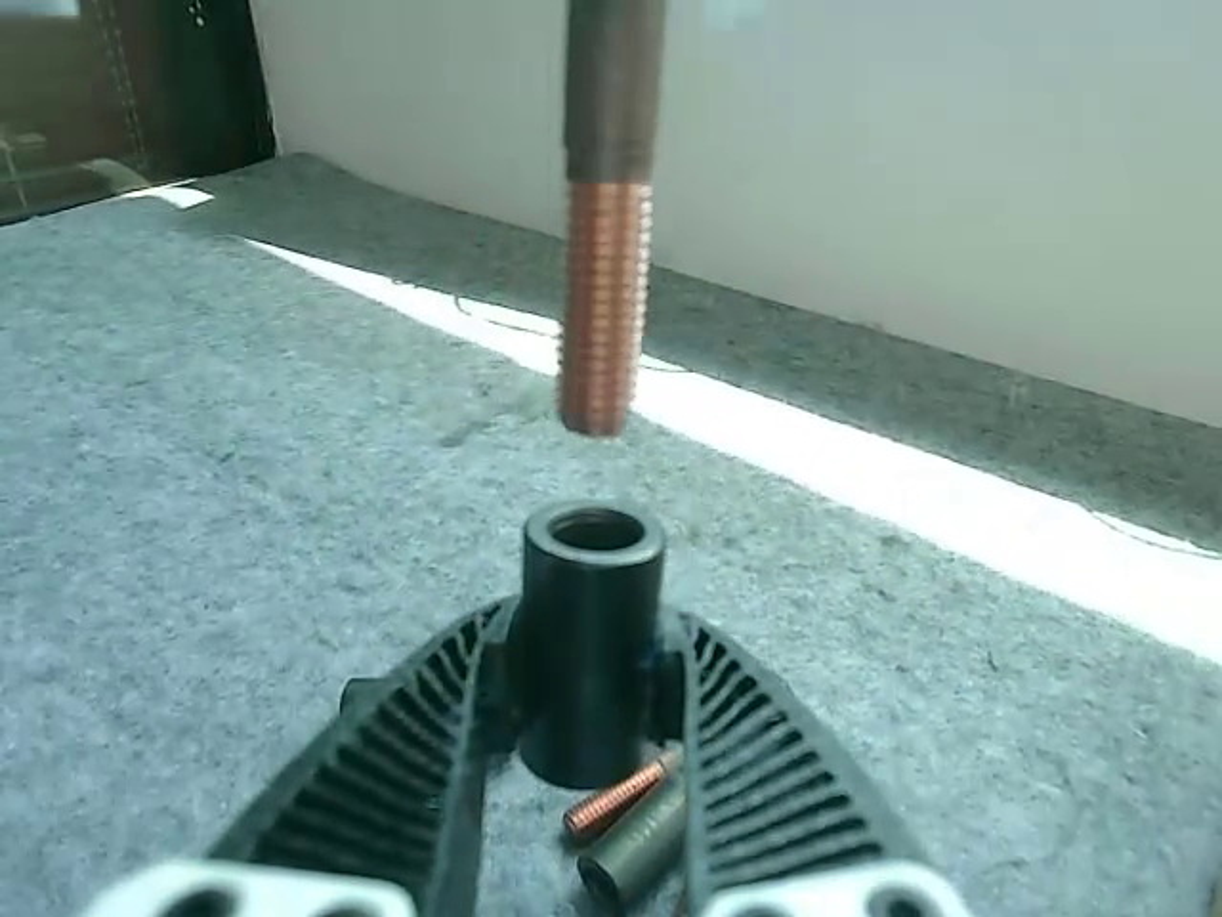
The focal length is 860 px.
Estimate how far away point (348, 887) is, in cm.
7.2
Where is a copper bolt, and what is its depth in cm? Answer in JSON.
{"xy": [608, 211], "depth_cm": 9.2}
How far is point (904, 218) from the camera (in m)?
0.453
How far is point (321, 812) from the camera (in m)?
0.084
